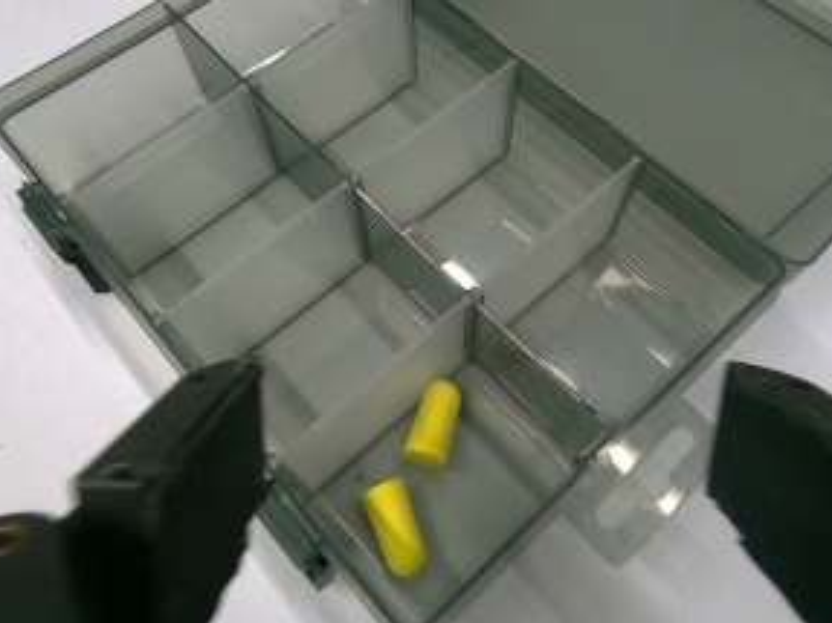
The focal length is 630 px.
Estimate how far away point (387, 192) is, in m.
0.187
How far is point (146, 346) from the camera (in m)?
0.200
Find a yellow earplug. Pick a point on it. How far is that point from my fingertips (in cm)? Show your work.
Where the fingertips would meet: at (475, 384), depth ≈ 11.2 cm
Yellow earplug: at (427, 444), depth ≈ 17.1 cm
Forward = object depth - fingertip depth = 17.1 - 11.2 = 5.9 cm
Right of the fingertips ≈ -0.8 cm
Down from the fingertips ≈ 2.0 cm
Total distance = √(forward² + right² + down²) = √(5.9² + (-0.8)² + 2.0²) = 6.3 cm
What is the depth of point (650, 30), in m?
0.241
